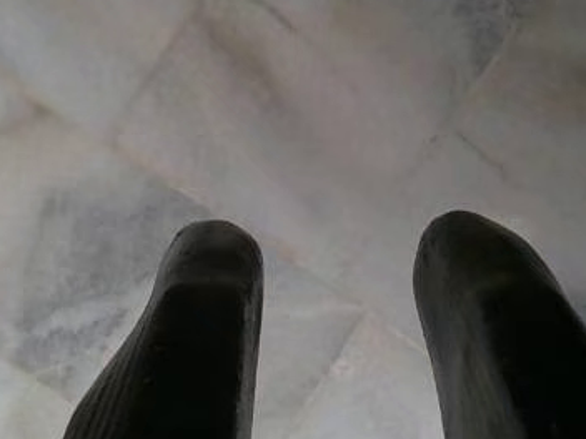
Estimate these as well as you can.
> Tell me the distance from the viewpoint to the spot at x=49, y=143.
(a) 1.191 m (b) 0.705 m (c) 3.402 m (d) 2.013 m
b
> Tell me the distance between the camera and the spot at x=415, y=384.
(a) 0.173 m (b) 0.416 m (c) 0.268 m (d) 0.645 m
d
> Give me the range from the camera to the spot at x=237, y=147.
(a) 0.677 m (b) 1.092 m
a
